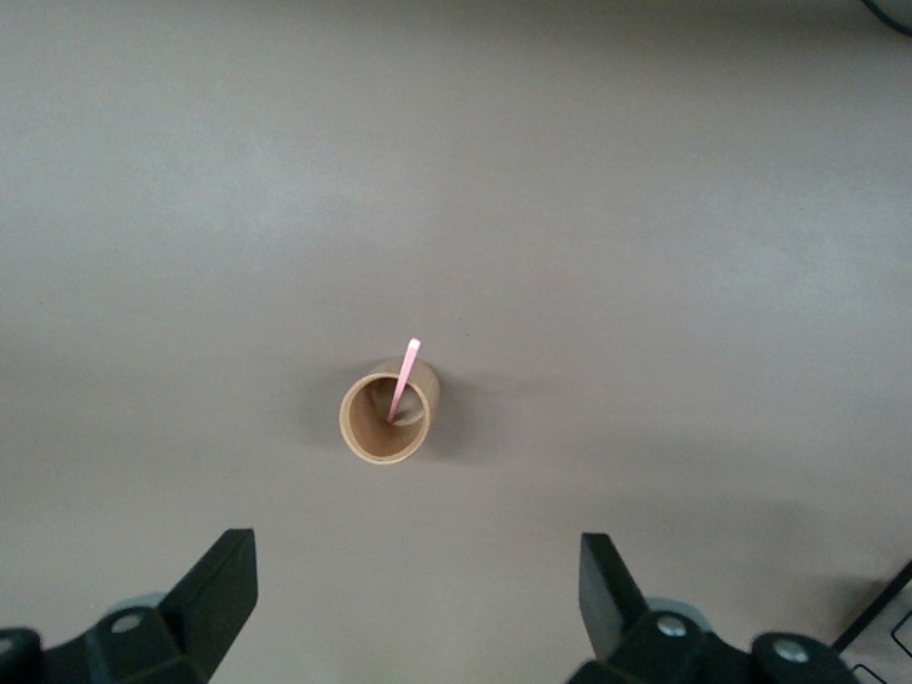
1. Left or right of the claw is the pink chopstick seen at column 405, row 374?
Left
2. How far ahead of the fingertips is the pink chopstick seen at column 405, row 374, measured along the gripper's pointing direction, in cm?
29.0 cm
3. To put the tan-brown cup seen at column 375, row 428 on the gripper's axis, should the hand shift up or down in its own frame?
Down
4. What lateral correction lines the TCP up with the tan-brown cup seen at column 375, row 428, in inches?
Left 2.8 in
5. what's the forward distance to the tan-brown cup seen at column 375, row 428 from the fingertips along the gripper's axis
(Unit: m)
0.386 m
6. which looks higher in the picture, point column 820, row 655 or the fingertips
The fingertips
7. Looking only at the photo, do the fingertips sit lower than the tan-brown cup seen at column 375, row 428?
Yes
